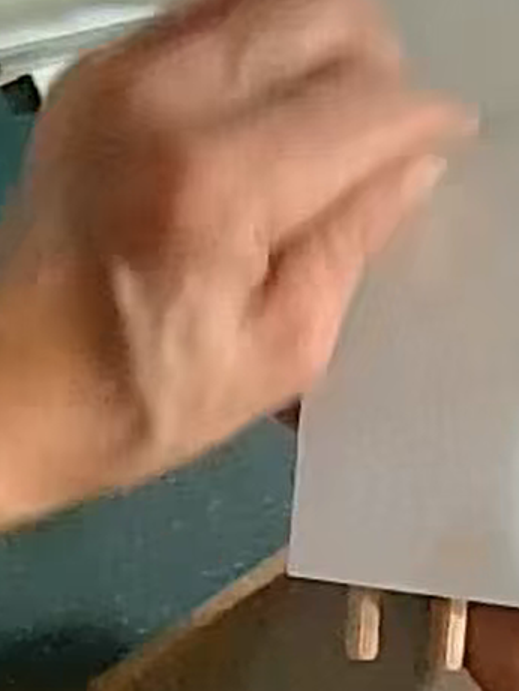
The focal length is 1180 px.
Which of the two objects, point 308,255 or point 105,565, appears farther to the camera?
point 105,565

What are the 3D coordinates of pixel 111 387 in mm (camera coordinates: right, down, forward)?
(-29, 8, 232)

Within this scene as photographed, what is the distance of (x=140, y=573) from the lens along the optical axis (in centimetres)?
62.7

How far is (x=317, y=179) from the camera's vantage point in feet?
0.740

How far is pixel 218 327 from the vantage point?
9.15 inches

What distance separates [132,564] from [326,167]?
435 mm

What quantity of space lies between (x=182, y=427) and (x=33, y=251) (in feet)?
0.154

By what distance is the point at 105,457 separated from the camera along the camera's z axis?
241 millimetres

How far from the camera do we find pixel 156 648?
0.632 meters

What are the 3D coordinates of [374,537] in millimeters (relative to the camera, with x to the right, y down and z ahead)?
(28, 47, 288)

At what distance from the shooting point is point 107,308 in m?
0.225

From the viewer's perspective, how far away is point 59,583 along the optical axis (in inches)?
24.35

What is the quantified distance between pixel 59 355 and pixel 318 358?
0.184 ft

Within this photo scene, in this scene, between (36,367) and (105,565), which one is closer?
(36,367)

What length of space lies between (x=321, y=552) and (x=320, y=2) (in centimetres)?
13.0

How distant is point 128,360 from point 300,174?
48 mm

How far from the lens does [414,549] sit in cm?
28.6

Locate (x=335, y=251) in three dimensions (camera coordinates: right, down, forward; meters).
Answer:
(0.016, -0.020, 0.255)

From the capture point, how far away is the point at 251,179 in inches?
8.52
